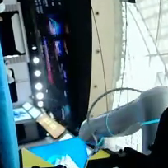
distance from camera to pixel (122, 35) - 631 centimeters
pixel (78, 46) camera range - 663 centimeters
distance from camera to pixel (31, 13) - 606 centimeters
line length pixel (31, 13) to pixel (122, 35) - 352 centimeters
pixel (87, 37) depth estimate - 664 centimeters
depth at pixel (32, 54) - 635 centimeters
